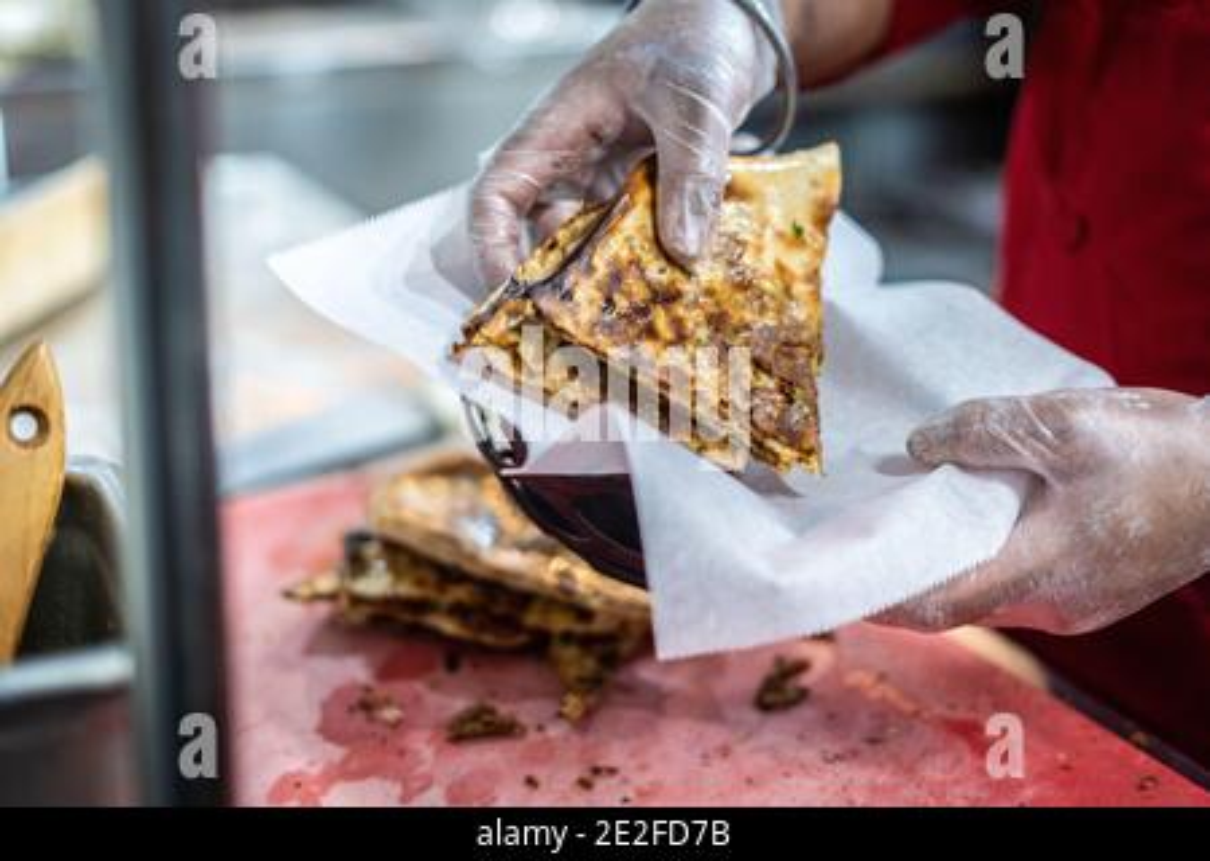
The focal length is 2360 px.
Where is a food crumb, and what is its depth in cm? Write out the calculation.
Pixel: (482, 725)
Edge pixels: (447, 725), (520, 722)
Span in the image = sqrt((520 - 447)^2 + (725 - 722)^2) = 73 px
Actual span: about 3.0 cm
Depth = focal length * actual span / span in the image = 2360 * 3.0 / 73 = 97.0 cm
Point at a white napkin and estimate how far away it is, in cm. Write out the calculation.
Pixel: (730, 517)
Edge pixels: (286, 283), (1012, 517)
Span in the image = sqrt((1012 - 286)^2 + (517 - 283)^2) = 763 px
Actual span: about 28.2 cm
Depth = focal length * actual span / span in the image = 2360 * 28.2 / 763 = 87.2 cm
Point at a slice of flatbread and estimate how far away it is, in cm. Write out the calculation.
Pixel: (684, 316)
Edge pixels: (463, 337), (818, 297)
Span in the image = sqrt((818 - 463)^2 + (337 - 297)^2) = 357 px
Actual span: about 13.5 cm
Depth = focal length * actual span / span in the image = 2360 * 13.5 / 357 = 89.2 cm
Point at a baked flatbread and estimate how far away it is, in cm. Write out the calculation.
Pixel: (482, 577)
Edge pixels: (353, 534), (641, 647)
Span in the image = sqrt((641 - 353)^2 + (647 - 534)^2) = 309 px
Actual span: about 13.4 cm
Depth = focal length * actual span / span in the image = 2360 * 13.4 / 309 = 102.3 cm
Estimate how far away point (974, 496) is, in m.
0.836
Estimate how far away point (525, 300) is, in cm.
87.7
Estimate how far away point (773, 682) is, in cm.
99.9
